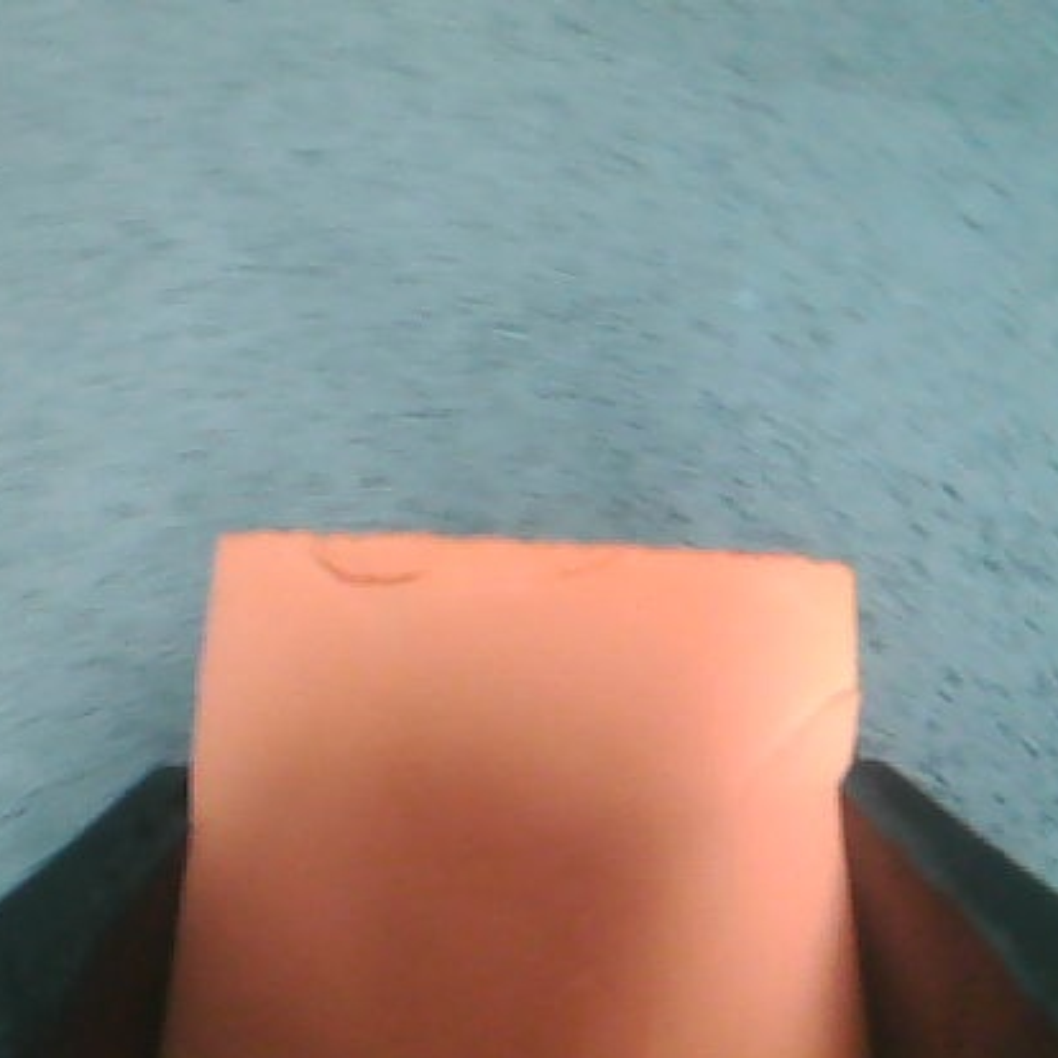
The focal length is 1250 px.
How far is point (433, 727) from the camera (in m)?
0.11
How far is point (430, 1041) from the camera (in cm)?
10.2
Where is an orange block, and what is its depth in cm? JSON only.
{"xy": [517, 969], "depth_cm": 10.3}
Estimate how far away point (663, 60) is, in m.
0.27
